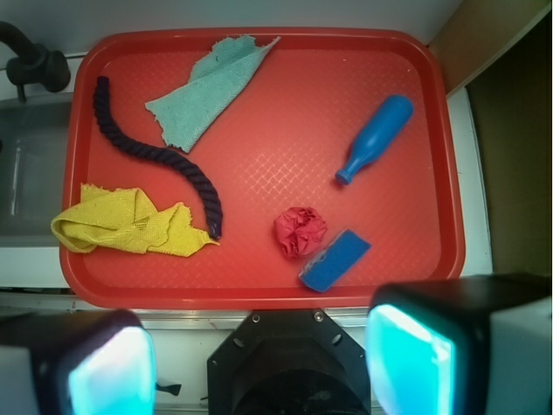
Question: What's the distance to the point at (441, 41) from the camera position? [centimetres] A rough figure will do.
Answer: I'd say 30 cm.

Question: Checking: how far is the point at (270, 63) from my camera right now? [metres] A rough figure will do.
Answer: Maybe 0.31 m.

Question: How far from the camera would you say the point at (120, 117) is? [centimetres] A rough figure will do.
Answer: Approximately 30 cm.

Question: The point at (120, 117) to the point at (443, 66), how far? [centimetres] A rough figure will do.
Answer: About 36 cm, straight-line.

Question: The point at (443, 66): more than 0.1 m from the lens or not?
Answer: yes

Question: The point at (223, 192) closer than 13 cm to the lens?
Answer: no

